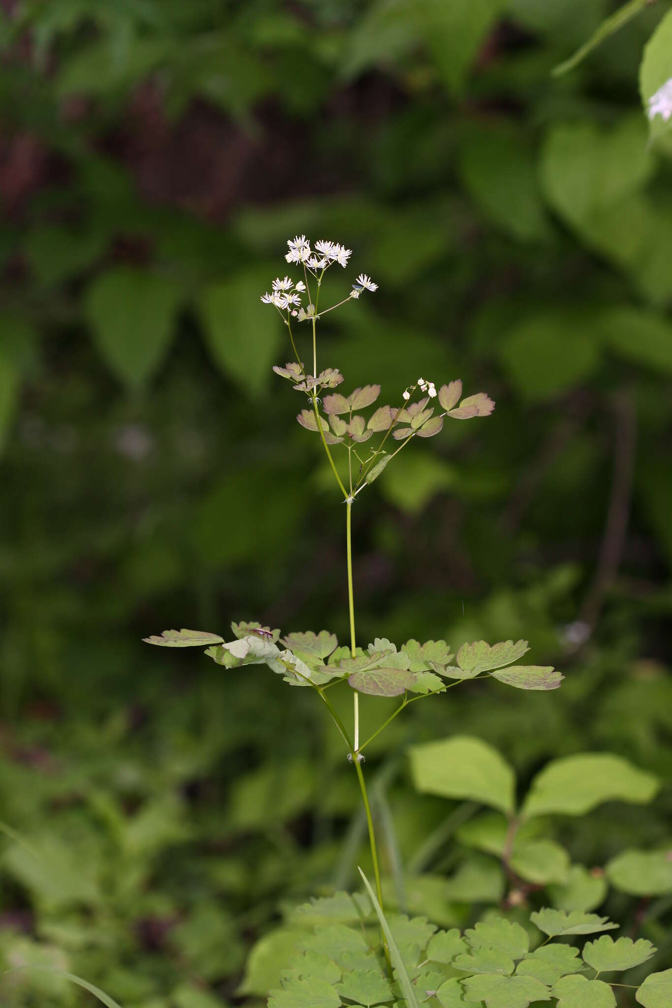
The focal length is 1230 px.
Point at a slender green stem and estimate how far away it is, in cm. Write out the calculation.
Pixel: (352, 606)
Endpoints: (348, 499), (356, 751)
Apparent size = √((356 − 348)² + (751 − 499)²) = 252 px
Actual size ≈ 10.7 cm
Depth = focal length × actual size / apparent size = 1230 × 10.7 / 252 = 52.2 cm
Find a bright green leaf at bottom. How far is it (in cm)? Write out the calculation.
Pixel: (550, 962)
Endpoints: (516, 970), (578, 958)
Apparent size = √((578 − 516)² + (970 − 958)²) = 63 px
Actual size ≈ 2.7 cm
Depth = focal length × actual size / apparent size = 1230 × 2.7 / 63 = 52.7 cm
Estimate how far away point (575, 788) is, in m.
0.76
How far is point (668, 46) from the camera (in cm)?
56.0
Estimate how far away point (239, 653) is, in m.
0.49
